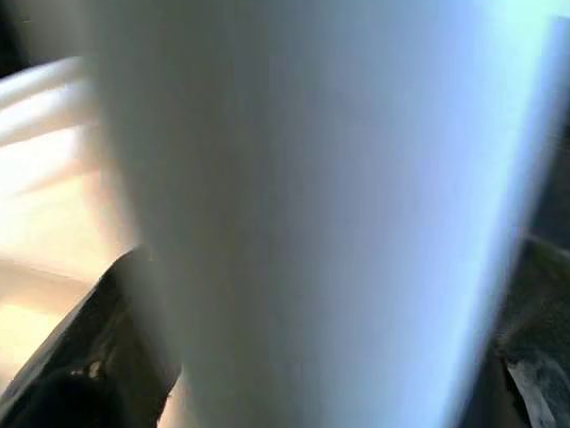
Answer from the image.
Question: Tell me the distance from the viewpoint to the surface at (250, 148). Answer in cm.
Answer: 10.0

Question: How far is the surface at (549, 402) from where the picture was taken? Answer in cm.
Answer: 6.6

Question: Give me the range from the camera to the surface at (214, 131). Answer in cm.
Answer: 10.7

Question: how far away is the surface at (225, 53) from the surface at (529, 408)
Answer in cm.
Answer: 9.6

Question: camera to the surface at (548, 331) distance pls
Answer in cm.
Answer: 6.7

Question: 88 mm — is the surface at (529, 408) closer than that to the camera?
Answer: yes

